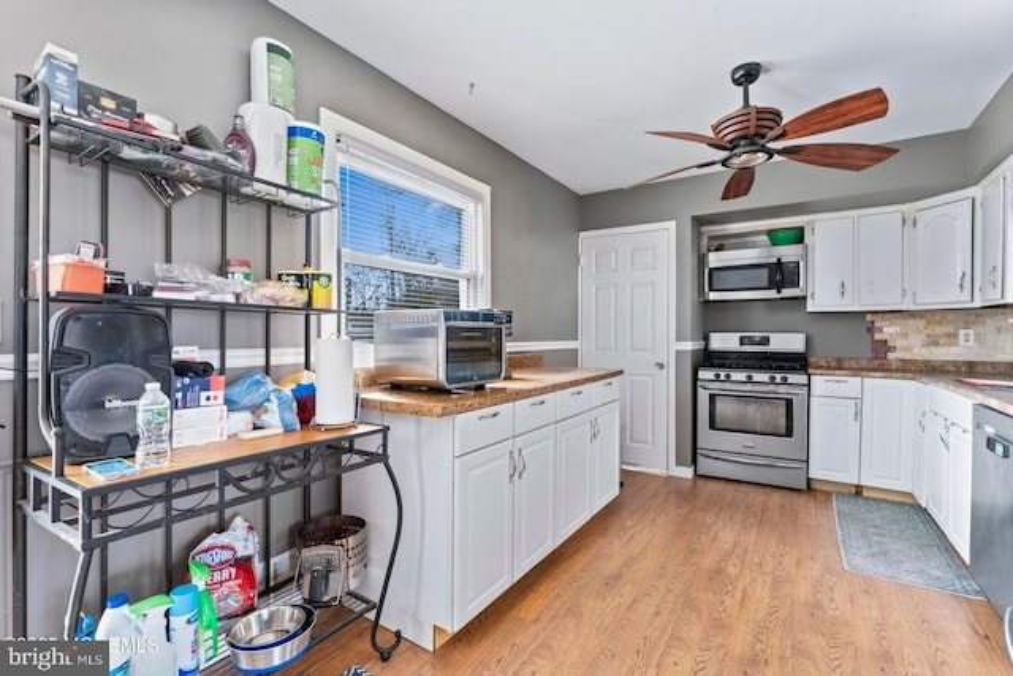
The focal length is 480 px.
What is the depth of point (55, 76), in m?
1.231
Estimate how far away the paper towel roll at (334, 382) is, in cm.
167.2
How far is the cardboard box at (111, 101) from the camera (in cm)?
130.3
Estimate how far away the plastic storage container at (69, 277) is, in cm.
119.9
